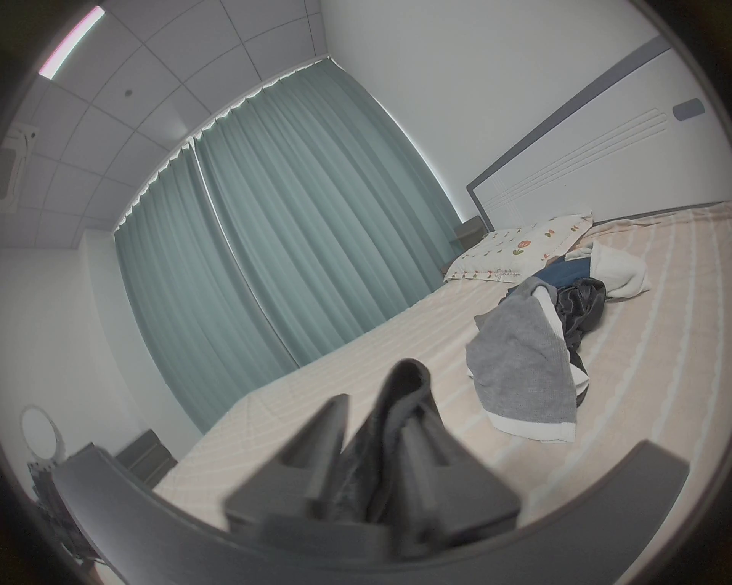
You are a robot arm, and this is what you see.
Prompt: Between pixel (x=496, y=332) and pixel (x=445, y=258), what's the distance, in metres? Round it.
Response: roughly 1.35 m

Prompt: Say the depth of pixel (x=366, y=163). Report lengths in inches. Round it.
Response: 55 in.

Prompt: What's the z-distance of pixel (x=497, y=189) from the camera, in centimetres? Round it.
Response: Approximately 87 cm.

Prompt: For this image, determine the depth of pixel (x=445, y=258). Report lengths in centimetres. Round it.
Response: About 151 cm from the camera.

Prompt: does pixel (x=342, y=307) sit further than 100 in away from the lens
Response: no

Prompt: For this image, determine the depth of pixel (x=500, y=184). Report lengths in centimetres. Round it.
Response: Looks like 83 cm.

